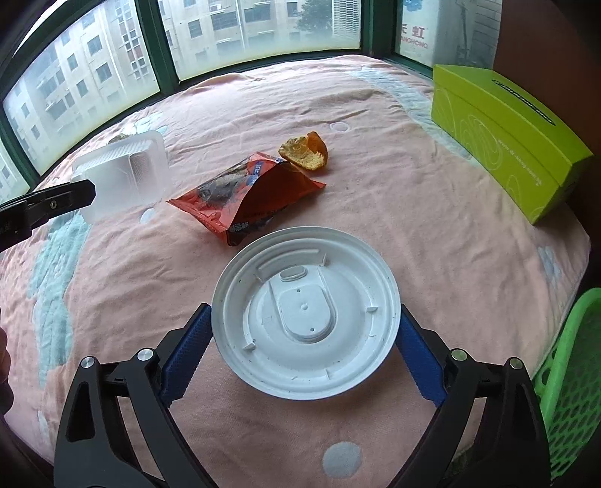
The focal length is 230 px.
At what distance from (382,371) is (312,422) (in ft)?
0.153

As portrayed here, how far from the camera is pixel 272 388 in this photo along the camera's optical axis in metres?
0.086

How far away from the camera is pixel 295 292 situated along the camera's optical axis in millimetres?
121

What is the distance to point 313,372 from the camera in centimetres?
9.4

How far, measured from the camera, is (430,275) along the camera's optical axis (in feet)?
0.442

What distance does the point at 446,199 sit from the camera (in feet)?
0.561

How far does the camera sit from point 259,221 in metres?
0.160

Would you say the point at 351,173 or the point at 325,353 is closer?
the point at 325,353

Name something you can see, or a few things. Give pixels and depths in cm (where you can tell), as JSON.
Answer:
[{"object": "green mesh basket", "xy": [571, 383]}, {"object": "green tissue box", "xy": [503, 135]}, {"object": "white round lid", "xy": [304, 323], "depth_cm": 10.9}, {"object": "orange snack wrapper", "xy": [248, 195], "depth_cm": 15.1}]

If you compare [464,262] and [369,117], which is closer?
[464,262]

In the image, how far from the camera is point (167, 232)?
0.175 metres

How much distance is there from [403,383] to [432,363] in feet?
0.156

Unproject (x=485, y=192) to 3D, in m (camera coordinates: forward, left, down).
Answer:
(0.173, -0.182, -0.050)

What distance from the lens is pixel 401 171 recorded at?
0.632 feet

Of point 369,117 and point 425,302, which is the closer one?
point 425,302

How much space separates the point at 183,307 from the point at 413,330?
5.40 inches

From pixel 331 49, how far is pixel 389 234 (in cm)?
68.6

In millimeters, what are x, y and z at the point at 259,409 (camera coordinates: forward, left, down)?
(100, 23, 90)
